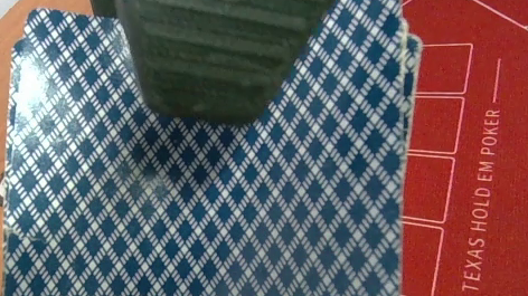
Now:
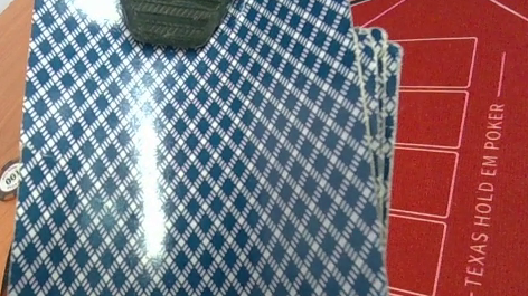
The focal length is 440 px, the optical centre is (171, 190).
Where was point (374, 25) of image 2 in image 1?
hidden
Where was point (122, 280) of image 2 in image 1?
[121, 288]
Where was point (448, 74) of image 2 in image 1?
[443, 80]
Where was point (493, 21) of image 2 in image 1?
[489, 28]
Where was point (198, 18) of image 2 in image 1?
moved
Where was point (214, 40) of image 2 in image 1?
moved
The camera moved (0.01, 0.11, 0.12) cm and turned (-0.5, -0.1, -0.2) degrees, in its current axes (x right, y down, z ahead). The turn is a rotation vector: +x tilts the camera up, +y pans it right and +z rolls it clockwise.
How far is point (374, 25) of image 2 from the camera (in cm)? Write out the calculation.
Same point in image 1: hidden, so can't triangulate
Depth ≈ 26.4 cm
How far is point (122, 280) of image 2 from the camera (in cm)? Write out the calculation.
Same point in image 1: (121, 288)
Lens distortion: small
Without the rotation = (121, 288) rotated by (0.5, 0.1, 0.2) degrees = (122, 284)
Shift in y = 284 − 280 = 4 px, too small to triangulate
Depth ≈ 6.3 cm
